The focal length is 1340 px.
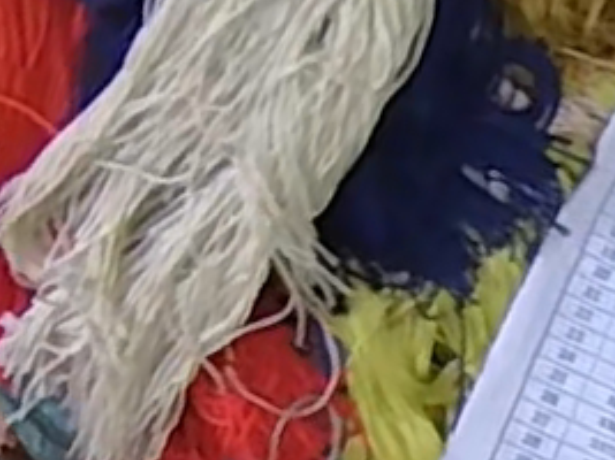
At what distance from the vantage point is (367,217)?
0.398m

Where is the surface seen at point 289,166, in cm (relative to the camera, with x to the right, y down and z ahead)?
(-0.5, -1.8, 38.2)

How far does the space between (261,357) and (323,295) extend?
0.113 ft

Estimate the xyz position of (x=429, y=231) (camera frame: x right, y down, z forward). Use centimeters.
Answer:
(3.7, 0.0, 40.7)

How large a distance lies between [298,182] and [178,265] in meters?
0.048

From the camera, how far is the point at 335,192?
391 mm

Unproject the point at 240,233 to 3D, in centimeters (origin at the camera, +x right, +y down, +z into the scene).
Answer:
(-1.9, 0.1, 39.6)

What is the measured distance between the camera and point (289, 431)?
0.432 m

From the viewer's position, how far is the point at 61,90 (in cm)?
42.6

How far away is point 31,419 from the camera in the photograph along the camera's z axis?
490mm

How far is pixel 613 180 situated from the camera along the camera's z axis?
16.62 inches

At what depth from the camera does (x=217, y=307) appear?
0.410 metres

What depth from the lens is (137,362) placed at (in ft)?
1.389

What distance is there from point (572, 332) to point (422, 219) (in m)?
0.062

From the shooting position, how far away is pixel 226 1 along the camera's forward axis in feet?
1.260
